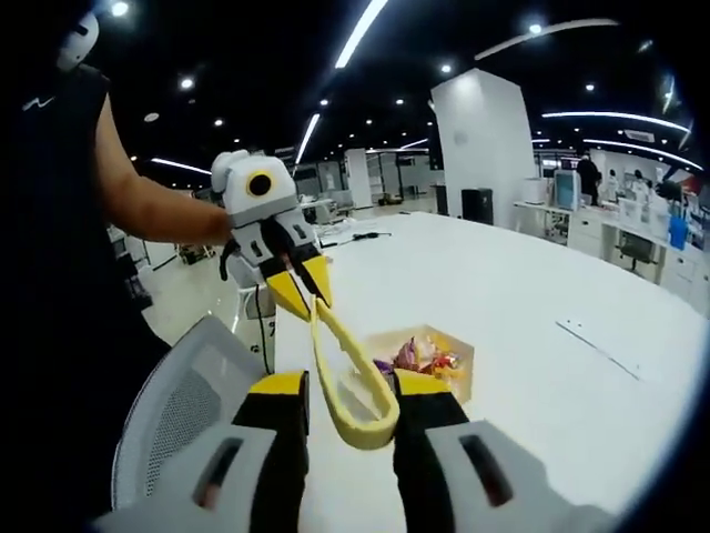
From the viewpoint of this photo, the point at x=489, y=189 is 7.8 ft away.
From the viewpoint of this photo, the point at x=176, y=299 is 9.8 ft away.
From the viewpoint of this photo, the point at x=373, y=263 is 2.9 ft away.
From the viewpoint of this photo, the point at x=413, y=264 is 2.7 ft away.
From the viewpoint of this photo, the point at x=247, y=305 is 4.7 ft away.
From the viewpoint of this photo, the point at x=352, y=178 is 19.0 ft away.
